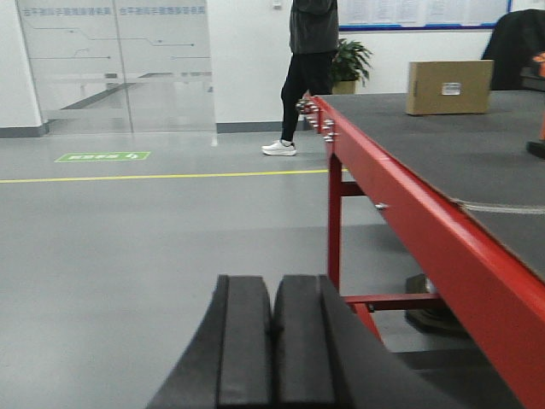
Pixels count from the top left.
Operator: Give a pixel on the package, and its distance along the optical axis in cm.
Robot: 449,88, 106.5 cm
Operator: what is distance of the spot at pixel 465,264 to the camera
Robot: about 45.9 cm
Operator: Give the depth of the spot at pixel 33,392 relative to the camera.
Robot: about 127.2 cm
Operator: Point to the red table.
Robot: 443,235
